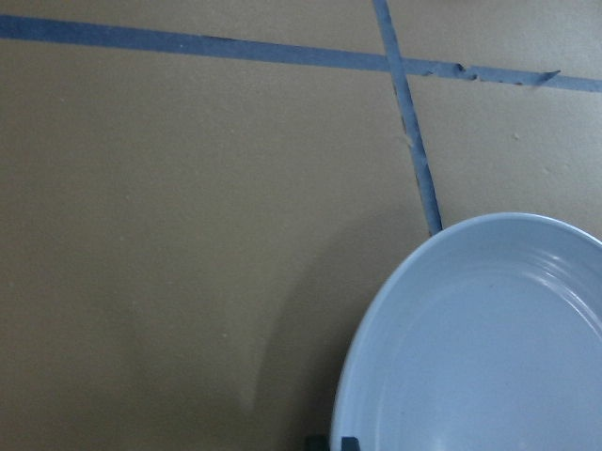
Prompt: Which is closest to the camera between point <490, 37> and point <231, 259>? Tell me briefly.
Response: Point <231, 259>, by the look of it.

Prompt: How far does point <259, 85> lie from the point of view of this shot in millimeters? Tell me briefly.
Response: About 195 millimeters.

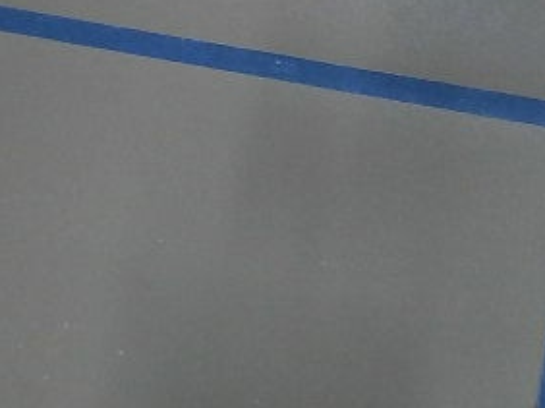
Prompt: How far does point <256, 385> lie from the point of view of this shot in millimeters? Tell me briefly.
Response: About 333 millimeters.

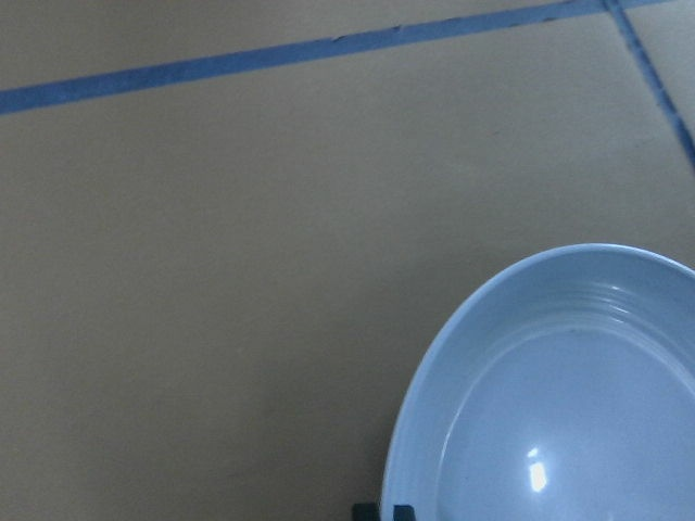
Prompt: How far does point <479, 226> lie from the point of view of this shot in millimeters? Tell me briefly.
Response: About 219 millimeters.

